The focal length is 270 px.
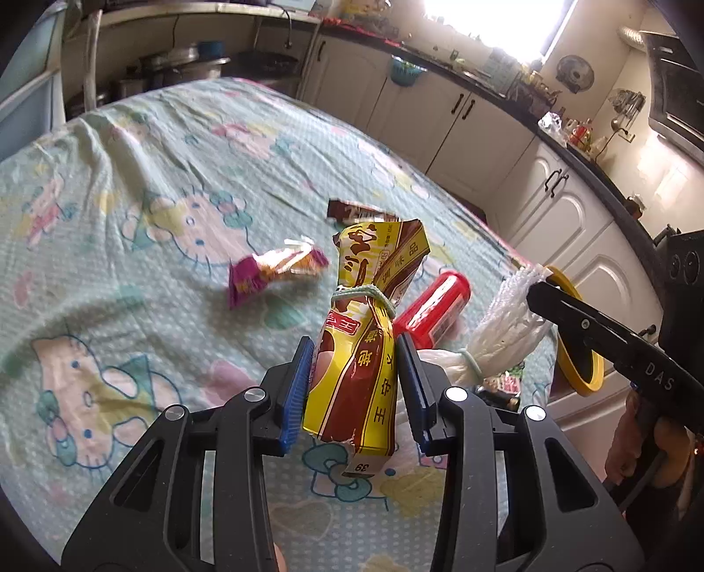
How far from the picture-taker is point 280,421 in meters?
0.069

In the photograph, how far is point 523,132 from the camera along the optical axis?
1048 millimetres

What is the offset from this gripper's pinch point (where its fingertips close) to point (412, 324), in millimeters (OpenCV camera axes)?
(40, -6, 42)

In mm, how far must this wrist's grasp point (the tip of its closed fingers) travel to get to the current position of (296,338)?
51

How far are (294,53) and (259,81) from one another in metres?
0.377

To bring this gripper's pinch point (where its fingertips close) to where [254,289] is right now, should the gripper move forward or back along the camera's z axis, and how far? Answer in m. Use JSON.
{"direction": "forward", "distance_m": 0.029}

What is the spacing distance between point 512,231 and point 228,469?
1319 millimetres

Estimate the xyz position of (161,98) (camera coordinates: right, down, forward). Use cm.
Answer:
(-33.5, -31.9, 30.5)

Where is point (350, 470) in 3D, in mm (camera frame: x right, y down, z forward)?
(-1, 78, 91)

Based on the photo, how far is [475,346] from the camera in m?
0.147

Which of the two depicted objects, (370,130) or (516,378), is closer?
(516,378)

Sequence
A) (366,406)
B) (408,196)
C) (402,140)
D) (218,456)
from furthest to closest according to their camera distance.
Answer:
(402,140) → (408,196) → (366,406) → (218,456)

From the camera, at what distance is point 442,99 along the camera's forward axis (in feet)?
3.558

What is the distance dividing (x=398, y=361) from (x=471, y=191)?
1.567 metres

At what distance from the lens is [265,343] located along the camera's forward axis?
15.9 centimetres

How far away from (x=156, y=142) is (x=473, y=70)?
172.3 centimetres

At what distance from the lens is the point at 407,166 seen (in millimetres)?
368

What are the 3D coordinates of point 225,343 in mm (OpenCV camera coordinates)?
(-77, 38, 149)

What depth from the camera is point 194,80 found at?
0.546 m

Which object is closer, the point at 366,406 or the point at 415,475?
the point at 366,406

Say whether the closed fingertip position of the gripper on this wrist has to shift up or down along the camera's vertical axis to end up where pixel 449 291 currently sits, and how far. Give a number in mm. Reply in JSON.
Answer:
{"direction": "up", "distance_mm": 26}

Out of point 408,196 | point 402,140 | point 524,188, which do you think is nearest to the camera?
point 408,196

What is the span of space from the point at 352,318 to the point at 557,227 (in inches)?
39.93

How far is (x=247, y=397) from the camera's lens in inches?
2.91

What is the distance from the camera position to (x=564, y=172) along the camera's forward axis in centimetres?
77.2

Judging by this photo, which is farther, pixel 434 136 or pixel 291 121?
pixel 434 136

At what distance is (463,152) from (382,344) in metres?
1.480
